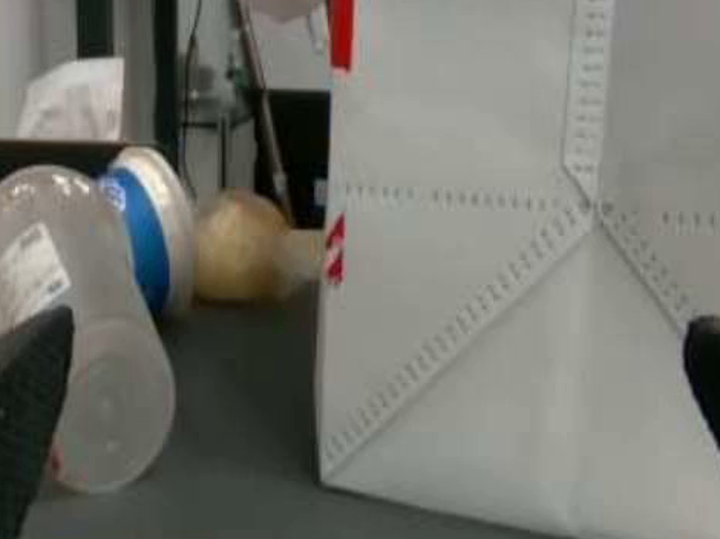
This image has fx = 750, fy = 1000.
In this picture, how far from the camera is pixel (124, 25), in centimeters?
~121.0 cm
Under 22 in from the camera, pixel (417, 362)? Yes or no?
Yes
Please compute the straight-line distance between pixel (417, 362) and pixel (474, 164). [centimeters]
~5.9 cm
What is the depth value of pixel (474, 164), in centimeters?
~26.8 cm
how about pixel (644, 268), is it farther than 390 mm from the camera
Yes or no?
No
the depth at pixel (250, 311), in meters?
~0.525 m
